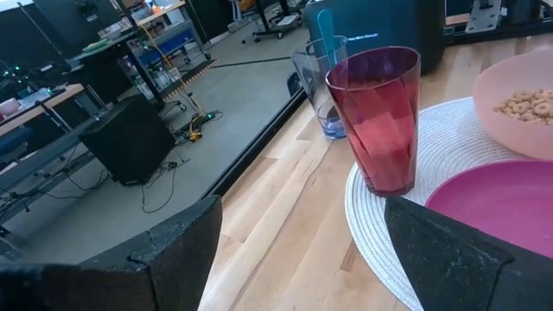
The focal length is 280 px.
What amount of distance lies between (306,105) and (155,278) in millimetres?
568

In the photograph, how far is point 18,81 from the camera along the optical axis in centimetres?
228.1

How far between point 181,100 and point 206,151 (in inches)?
54.99

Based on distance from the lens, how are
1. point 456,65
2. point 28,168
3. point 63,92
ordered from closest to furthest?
1. point 456,65
2. point 63,92
3. point 28,168

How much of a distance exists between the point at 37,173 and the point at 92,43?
1516 mm

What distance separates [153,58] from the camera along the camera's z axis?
3550 mm

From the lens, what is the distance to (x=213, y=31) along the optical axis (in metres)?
5.05

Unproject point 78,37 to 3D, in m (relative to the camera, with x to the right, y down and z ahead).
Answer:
(-1.836, -1.104, 2.533)

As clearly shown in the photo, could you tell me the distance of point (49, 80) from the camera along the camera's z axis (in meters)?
2.43

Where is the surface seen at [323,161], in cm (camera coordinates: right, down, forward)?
(7.1, 0.4, 44.6)

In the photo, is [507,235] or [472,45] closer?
[507,235]

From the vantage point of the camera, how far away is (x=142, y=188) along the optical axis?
90.90 inches

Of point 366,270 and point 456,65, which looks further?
point 456,65

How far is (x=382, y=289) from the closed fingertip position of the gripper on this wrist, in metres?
0.21

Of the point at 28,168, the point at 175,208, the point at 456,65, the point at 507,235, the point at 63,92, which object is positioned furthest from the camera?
the point at 28,168

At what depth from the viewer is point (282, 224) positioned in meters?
0.38

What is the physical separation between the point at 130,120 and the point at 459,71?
2368 mm

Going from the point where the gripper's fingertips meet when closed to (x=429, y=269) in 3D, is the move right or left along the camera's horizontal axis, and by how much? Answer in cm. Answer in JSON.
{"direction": "right", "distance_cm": 3.3}

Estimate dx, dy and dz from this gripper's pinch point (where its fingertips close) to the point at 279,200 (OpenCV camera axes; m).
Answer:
(-0.009, 0.043, 0.303)

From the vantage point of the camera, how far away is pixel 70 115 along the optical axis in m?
2.47

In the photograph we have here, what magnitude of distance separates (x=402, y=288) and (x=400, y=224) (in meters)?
0.21

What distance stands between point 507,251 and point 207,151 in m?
2.42

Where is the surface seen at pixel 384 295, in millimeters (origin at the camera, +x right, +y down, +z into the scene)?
(100, 130, 264)

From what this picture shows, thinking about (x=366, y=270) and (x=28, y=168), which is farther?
(x=28, y=168)

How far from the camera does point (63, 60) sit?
2595 mm

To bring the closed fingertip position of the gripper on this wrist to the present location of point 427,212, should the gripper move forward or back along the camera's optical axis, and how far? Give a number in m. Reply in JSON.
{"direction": "back", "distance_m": 0.022}

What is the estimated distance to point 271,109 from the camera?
257.6 cm
